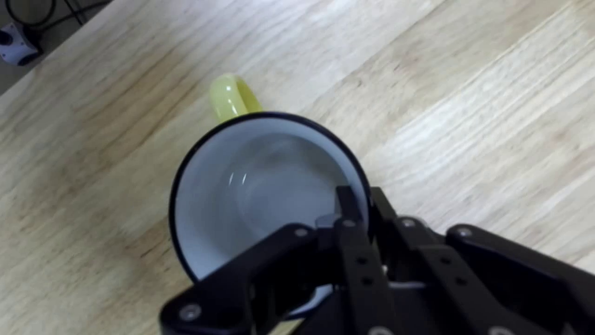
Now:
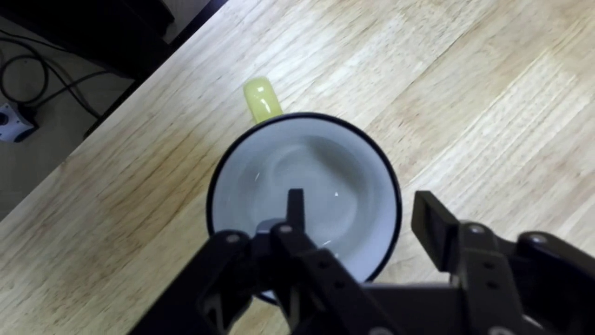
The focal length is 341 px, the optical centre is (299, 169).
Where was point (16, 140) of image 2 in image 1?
[19, 63]
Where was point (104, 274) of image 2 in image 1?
[73, 187]
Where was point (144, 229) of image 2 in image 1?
[117, 146]
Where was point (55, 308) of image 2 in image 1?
[22, 216]
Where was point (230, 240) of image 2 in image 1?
on the gripper
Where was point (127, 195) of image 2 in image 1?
[101, 109]
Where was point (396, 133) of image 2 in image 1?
[390, 77]
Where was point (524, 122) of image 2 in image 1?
[529, 82]
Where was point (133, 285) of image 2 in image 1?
[101, 202]
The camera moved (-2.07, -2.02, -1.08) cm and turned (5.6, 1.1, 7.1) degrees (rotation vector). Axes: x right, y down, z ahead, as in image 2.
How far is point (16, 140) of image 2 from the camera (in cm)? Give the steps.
Match in image 1: (19, 63)
Lens distortion: small
Corrected for the turn = (19, 63) rotated by (-5.6, -1.1, -7.1) degrees = (5, 132)
Shift in x = 5 - 16 = -11 px
Pixels from centre = 5 - 299 = -294 px
Depth = (focal length * move right - pixels from centre * move ahead) / shift = (341 * (-2.07) - (-294) * (-1.08)) / (-11) = (-705.87 - 317.52) / (-11) = -1023.39 / (-11) = 93.0 cm
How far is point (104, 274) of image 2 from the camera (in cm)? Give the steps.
Match in image 1: (73, 187)
Lens distortion: small
Corrected for the turn = (73, 187) rotated by (-5.6, -1.1, -7.1) degrees = (66, 250)
Shift in x = 66 - 104 = -38 px
Pixels from centre = 66 - 299 = -233 px
Depth = (focal length * move right - pixels from centre * move ahead) / shift = (341 * (-2.07) - (-233) * (-1.08)) / (-38) = (-705.87 - 251.64) / (-38) = -957.51 / (-38) = 25.2 cm
